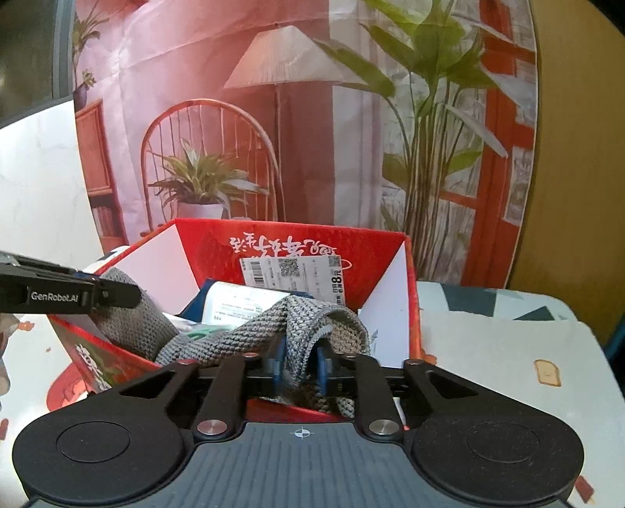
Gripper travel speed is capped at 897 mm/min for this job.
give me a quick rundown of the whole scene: A black and grey gripper is in front of an open red box holding grey woven fabric and a navy-and-pale packet. The box sits on a pale patterned surface, with a dark RealSense camera at the left edge. Behind it is a printed backdrop of a pink room with a lamp, a chair and potted plants, next to a tan panel.
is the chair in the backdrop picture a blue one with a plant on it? No, the chair is red, though it does have a potted plant on it.
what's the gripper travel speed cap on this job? 897 mm/min
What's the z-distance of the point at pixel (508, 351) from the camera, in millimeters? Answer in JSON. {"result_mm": 290}
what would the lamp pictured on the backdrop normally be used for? Lighting a room
